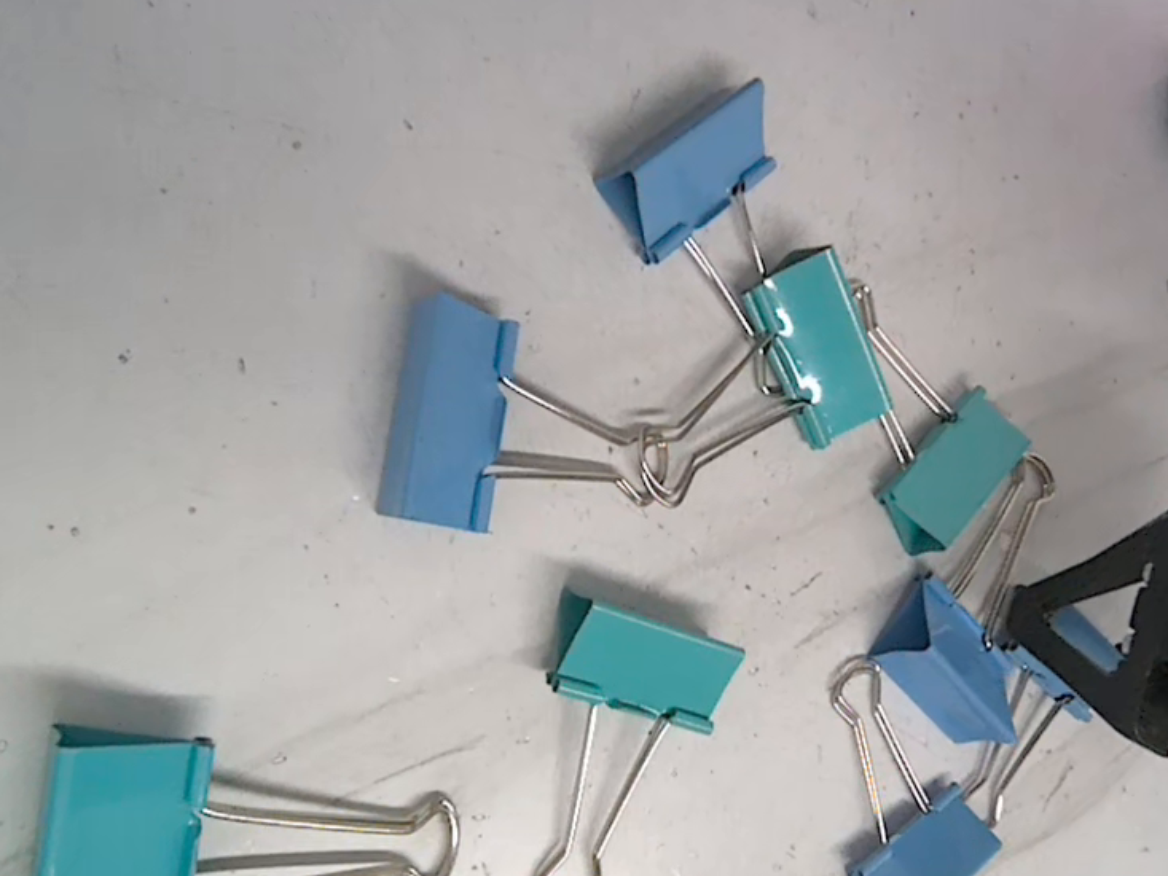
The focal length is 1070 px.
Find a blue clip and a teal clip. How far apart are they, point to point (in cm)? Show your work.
Blue clip: pixel (705, 158), depth ~ 29.5 cm
Teal clip: pixel (800, 311), depth ~ 31.1 cm
Offset in the image plane ~ 4.6 cm
Depth offset = 31.1 - 29.5 = 1.6 cm
Total distance = sqrt(offset in the image plane**2 + depth offset**2) = sqrt(4.6**2 + 1.6**2) = 4.9 cm
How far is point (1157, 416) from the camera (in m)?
0.42
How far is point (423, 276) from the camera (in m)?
0.27
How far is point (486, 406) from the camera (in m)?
0.27
